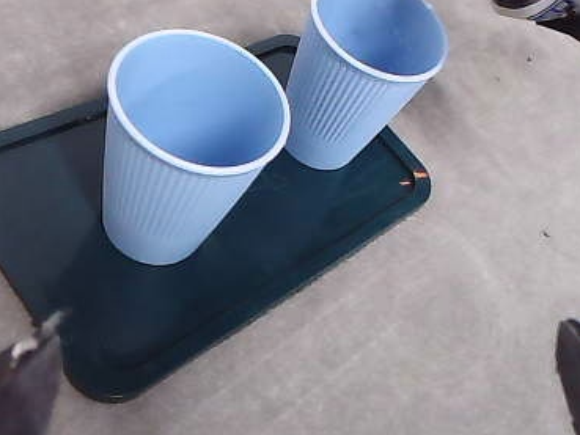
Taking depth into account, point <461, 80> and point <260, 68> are 27.9 centimetres apart.
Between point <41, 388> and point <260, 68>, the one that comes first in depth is point <41, 388>.
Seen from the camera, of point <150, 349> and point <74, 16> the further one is point <74, 16>.
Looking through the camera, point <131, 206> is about 34.3 centimetres away.
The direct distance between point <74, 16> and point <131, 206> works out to 19.1 centimetres.
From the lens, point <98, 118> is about 43.1 centimetres away.
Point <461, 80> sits 57.3 centimetres from the camera.
